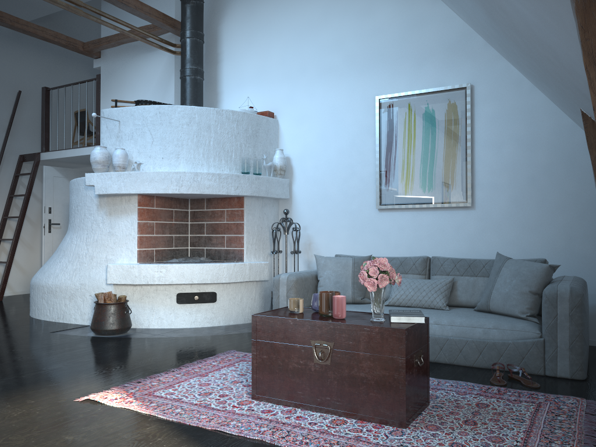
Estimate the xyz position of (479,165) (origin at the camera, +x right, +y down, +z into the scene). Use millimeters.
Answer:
(1739, -554, 4935)

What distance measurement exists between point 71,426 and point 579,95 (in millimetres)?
3608

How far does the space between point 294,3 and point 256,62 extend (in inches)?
31.7

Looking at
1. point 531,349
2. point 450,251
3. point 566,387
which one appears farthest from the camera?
point 450,251

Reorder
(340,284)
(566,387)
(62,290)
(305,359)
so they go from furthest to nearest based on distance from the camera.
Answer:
(62,290), (340,284), (566,387), (305,359)

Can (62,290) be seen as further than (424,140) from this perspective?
Yes

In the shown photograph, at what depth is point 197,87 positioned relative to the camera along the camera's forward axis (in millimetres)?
6177

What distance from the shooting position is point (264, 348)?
116 inches

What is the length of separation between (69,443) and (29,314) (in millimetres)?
4448

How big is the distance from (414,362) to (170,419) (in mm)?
1288

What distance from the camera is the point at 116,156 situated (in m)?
5.23

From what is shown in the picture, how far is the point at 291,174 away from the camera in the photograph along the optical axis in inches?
235

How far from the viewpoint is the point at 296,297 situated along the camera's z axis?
14.6 ft

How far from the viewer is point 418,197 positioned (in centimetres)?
519

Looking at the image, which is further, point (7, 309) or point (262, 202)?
point (7, 309)

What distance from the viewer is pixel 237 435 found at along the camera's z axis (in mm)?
2442

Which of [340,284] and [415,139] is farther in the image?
[415,139]

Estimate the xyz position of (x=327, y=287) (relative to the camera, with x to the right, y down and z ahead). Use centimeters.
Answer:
(27, 57, 458)

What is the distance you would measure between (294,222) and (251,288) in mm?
871

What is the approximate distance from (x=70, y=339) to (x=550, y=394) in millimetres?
3949

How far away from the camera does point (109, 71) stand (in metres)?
7.27

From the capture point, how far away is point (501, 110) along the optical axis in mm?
4846

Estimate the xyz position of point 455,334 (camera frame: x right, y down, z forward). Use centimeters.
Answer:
(116, 81, 379)
